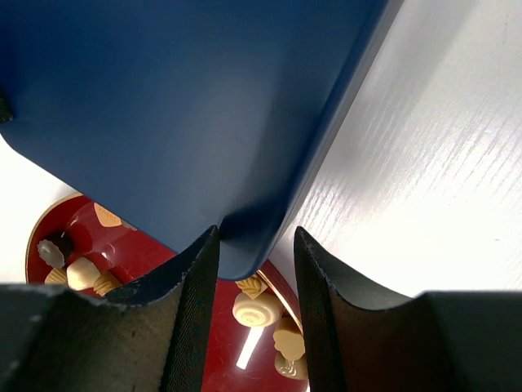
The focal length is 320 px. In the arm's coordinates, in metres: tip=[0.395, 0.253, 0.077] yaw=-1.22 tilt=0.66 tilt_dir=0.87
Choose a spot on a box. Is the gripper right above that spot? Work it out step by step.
Box: at (180, 98)
Spot straight below the gripper: (256, 234)
Offset right in the image: about -0.036 m
Offset up in the image: about 0.060 m
Image right, in the arm's axes = (cos(yaw), sin(yaw)) = (cos(-1.22), sin(-1.22)) = (0.344, -0.939)
Image up, in the arm's axes = (-sin(yaw), cos(yaw)) = (0.939, 0.344)
Move = offset right * image right + offset up * image up = -0.036 * (0.344, -0.939) + 0.060 * (0.939, 0.344) = (0.044, 0.054) m
New position = tip + move = (0.395, 0.253) + (0.044, 0.054) = (0.439, 0.307) m
Distance to move = sqrt(0.044^2 + 0.054^2) = 0.070 m
Lined up (within 0.02 m)? 0.070 >= 0.02, so no
